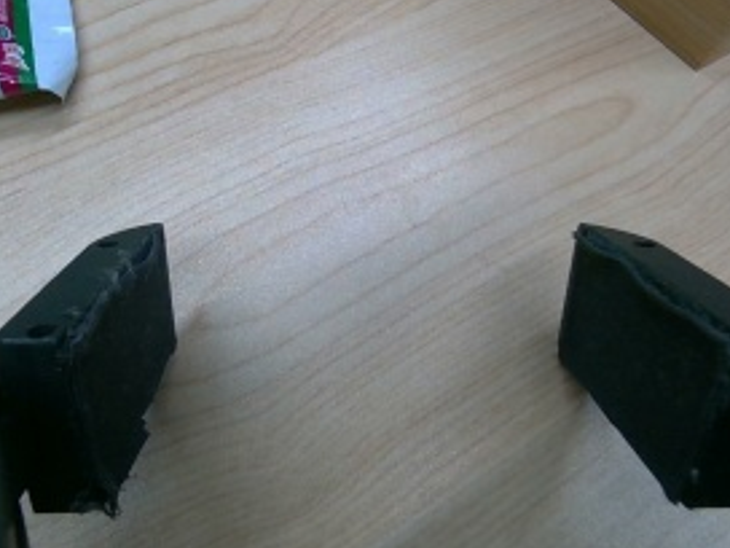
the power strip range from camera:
can't see any power strip
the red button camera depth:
not in this picture
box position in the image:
(701, 4)
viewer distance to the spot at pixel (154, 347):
8 centimeters
